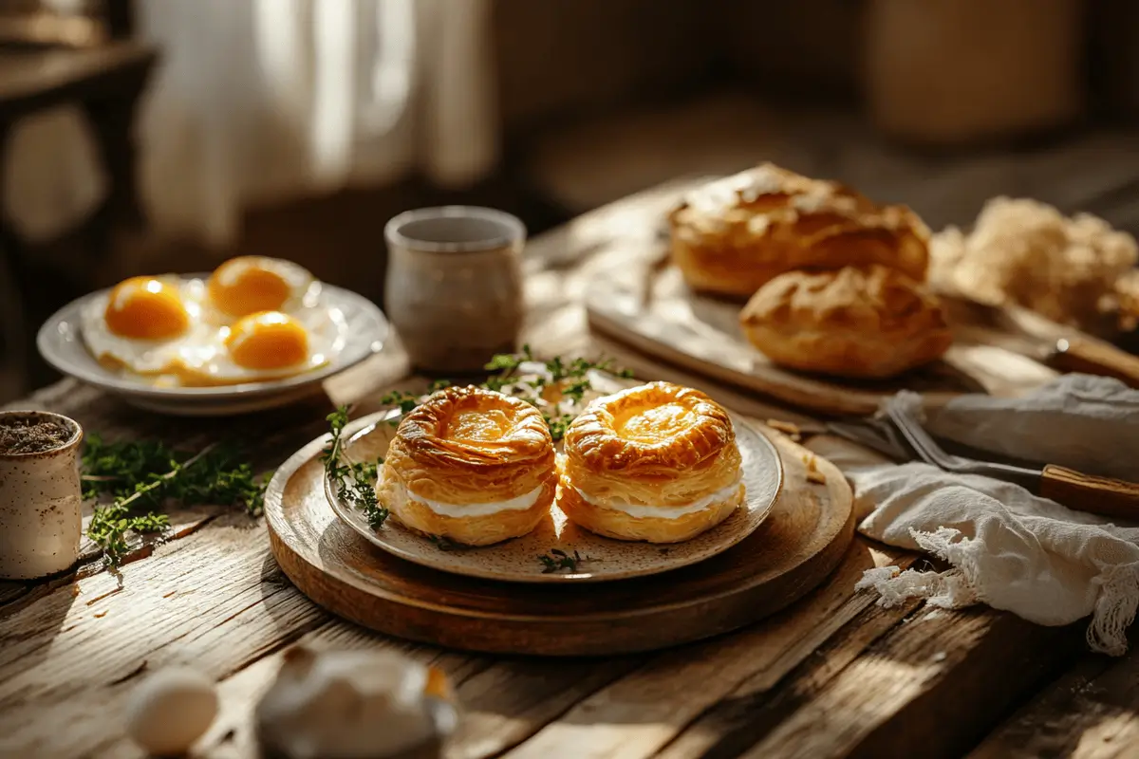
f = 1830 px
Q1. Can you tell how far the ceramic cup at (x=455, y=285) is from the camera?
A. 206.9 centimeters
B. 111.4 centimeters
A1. B.

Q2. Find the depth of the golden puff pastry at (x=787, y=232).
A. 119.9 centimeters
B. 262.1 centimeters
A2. A.

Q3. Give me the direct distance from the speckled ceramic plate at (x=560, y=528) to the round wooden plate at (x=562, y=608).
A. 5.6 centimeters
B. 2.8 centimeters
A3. A.

